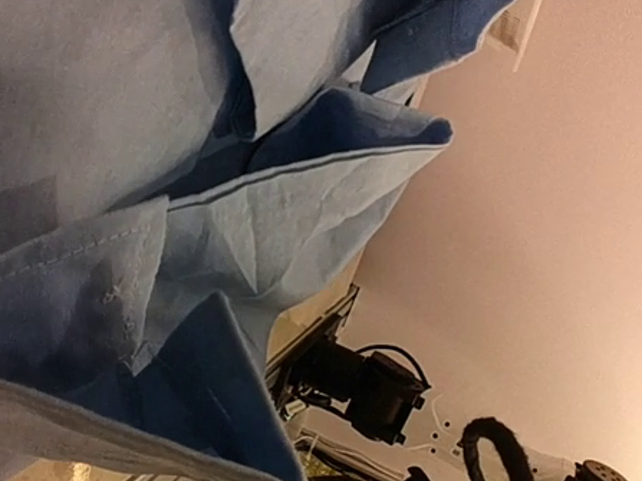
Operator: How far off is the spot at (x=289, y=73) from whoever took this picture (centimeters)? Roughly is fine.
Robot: About 18 cm from the camera.
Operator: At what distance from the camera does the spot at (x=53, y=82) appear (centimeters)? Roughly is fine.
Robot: Somewhere near 11 cm.
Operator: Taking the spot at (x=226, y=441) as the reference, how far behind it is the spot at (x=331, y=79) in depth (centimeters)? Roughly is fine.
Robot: I'd say 13 cm.
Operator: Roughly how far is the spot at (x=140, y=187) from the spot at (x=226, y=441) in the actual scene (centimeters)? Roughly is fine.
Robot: ~9 cm
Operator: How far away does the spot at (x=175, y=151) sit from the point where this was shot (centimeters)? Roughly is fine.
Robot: 17 cm.
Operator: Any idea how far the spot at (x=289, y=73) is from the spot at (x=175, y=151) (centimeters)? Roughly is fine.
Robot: Around 5 cm.
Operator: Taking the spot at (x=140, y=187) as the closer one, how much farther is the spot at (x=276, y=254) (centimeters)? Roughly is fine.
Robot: Close to 4 cm.
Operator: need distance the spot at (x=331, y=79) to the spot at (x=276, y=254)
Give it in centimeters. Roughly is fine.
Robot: Roughly 9 cm in a straight line.
